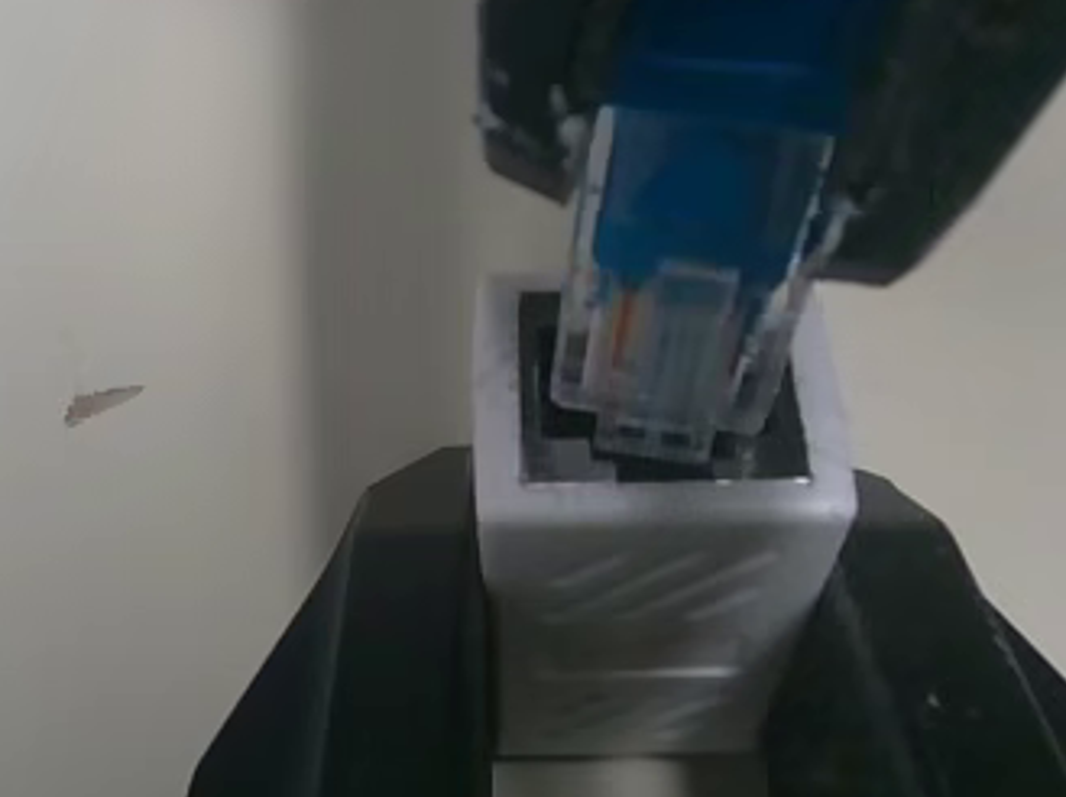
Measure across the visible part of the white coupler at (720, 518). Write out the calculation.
Real span: about 2.1 cm
Edge pixels: (477, 518), (853, 518)
Span in the image = 853 - 477 = 376 px
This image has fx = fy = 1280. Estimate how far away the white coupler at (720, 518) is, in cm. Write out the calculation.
Distance from the camera = focal length * real span / span in the image = 1280 * 2.1 / 376 = 7.1 cm
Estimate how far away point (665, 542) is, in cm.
7.1
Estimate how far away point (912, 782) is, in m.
0.062
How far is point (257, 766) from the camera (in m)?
0.064
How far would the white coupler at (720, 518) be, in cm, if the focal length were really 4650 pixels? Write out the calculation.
Distance from the camera = focal length * real span / span in the image = 4650 * 2.1 / 376 = 26.0 cm
